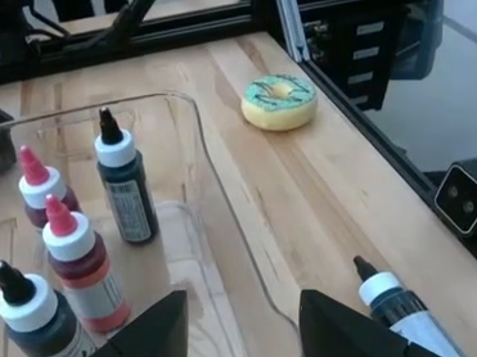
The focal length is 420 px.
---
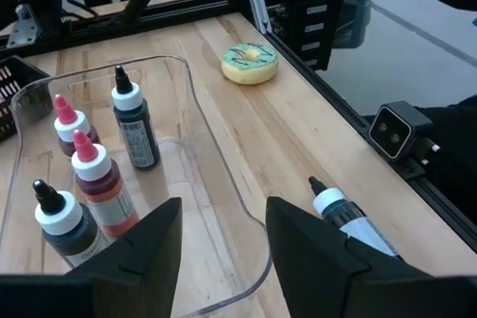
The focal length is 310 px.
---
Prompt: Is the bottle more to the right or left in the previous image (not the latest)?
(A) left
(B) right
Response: A

